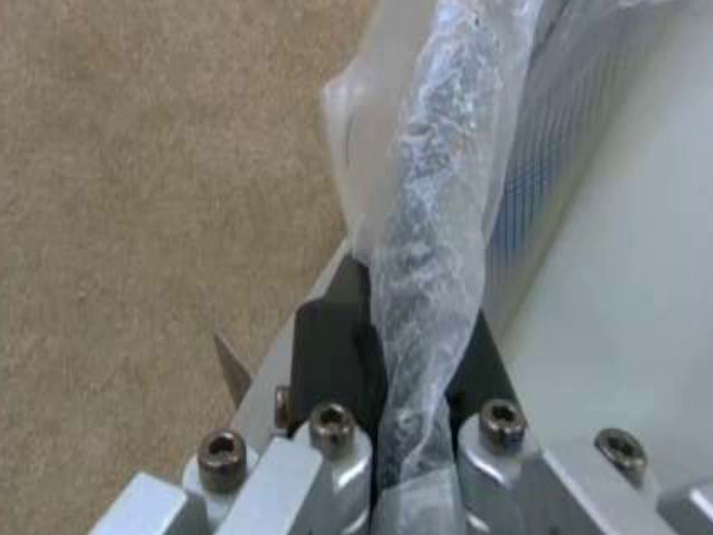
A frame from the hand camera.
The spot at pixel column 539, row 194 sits 187 millimetres from the camera.
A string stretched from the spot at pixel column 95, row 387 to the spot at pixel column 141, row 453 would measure 50 millimetres.
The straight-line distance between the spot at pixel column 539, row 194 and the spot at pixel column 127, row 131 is 383 millimetres.
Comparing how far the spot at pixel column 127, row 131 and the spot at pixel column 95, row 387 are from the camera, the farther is the spot at pixel column 127, row 131.
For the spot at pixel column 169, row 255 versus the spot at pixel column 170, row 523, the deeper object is the spot at pixel column 169, row 255.
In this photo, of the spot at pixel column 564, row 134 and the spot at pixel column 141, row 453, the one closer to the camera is the spot at pixel column 564, row 134.
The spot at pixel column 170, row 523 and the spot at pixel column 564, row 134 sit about 155 millimetres from each other.
